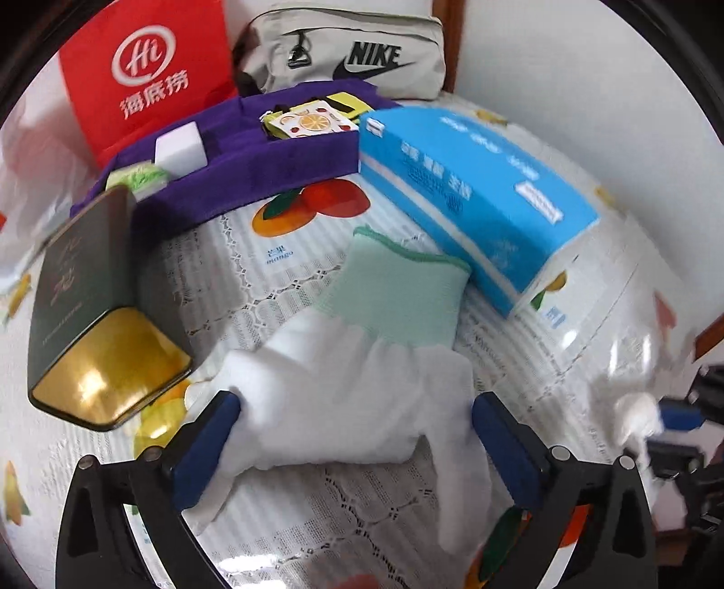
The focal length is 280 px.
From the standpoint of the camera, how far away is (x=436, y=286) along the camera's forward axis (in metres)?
0.14

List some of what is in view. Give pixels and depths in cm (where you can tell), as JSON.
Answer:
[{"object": "purple fabric organiser", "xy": [271, 167], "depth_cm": 17.1}, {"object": "dark tin", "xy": [91, 295]}, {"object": "bag", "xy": [634, 407]}, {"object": "white glove", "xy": [343, 389], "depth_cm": 11.0}, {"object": "fruit-print tablecloth", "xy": [281, 281], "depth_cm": 14.9}]

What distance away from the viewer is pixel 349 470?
0.327ft

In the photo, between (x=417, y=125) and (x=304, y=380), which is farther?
(x=417, y=125)

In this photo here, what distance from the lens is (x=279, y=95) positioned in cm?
26.0

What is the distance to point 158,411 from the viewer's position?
10.8cm

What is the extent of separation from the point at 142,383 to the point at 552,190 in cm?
22.8

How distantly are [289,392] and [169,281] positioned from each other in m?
0.11

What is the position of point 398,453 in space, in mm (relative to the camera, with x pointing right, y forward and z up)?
(16, 100, -55)

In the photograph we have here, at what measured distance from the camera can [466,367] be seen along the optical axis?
0.376ft

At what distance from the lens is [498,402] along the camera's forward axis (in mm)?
91

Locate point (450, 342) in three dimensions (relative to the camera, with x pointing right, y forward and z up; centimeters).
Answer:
(4.4, 12.6, -1.3)

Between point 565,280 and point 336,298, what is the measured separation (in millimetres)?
158

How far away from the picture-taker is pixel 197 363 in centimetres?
12.2

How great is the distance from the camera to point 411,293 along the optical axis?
13.7 centimetres

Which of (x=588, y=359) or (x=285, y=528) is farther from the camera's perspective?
(x=588, y=359)

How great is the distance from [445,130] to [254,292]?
15.0 centimetres

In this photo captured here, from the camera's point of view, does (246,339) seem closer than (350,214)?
Yes
